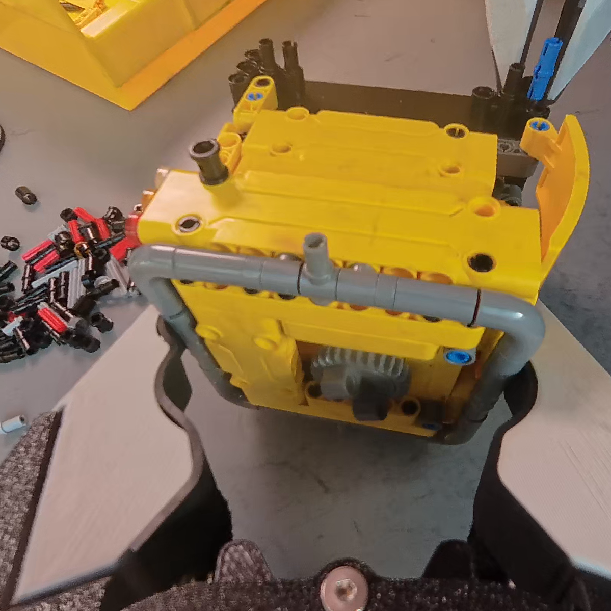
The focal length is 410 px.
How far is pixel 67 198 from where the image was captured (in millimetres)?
258

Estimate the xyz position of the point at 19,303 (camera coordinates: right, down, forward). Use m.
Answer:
(-0.135, 0.001, 0.218)

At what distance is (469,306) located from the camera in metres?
0.077

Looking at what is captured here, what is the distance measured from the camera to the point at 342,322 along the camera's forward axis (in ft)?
0.311

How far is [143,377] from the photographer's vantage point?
3.82 inches

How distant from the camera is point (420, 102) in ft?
0.465

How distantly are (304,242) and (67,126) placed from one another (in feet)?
0.900

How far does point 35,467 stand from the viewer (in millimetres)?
77

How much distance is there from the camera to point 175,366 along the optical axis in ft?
0.338

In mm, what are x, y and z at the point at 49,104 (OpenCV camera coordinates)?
(-165, -131, 306)

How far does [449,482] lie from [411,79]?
23.6cm

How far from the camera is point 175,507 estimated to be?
0.219ft

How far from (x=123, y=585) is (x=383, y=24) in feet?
1.103

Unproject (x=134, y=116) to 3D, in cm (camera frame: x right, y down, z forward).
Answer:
(-10.4, -11.8, 28.5)

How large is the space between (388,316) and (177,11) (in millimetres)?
256

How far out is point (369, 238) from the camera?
0.290ft
